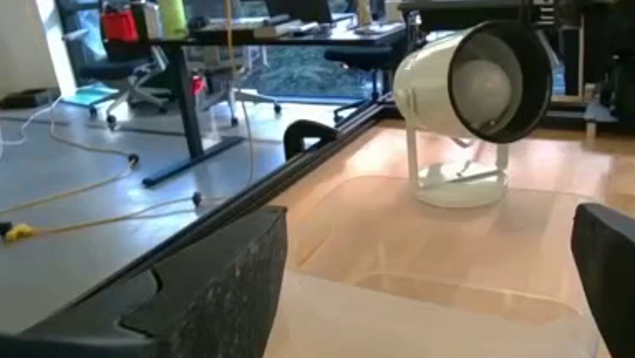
depth reading for the spot at pixel (126, 189) ... 310cm
depth at the spot at pixel (271, 116) ... 365cm
distance from the spot at pixel (126, 189) to the spot at pixel (592, 332) ... 301cm
camera-to-spot at pixel (113, 239) distance ... 256cm
viewer distance to the spot at pixel (156, 100) ... 441cm
the spot at pixel (292, 261) z-depth ... 49cm
